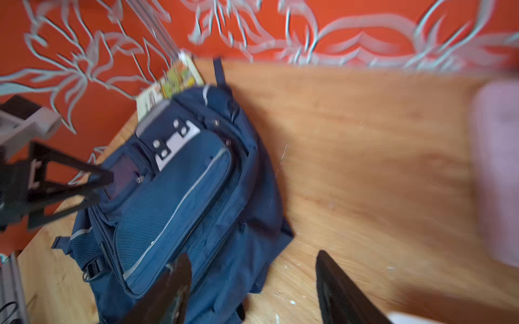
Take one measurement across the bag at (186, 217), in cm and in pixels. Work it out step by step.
True size: about 34.4 cm
Opposite edges: (86, 281), (270, 164)
Apparent size = sqrt((270 - 86)^2 + (281 - 164)^2) = 218 px
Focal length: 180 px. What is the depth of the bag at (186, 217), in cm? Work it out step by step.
Depth = focal length * true size / apparent size = 180 * 34.4 / 218 = 28.4 cm
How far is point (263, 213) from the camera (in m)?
0.245
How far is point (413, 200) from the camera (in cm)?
22.9
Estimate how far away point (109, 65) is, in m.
0.561
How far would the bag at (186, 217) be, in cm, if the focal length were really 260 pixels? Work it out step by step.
Depth = focal length * true size / apparent size = 260 * 34.4 / 218 = 41.0 cm
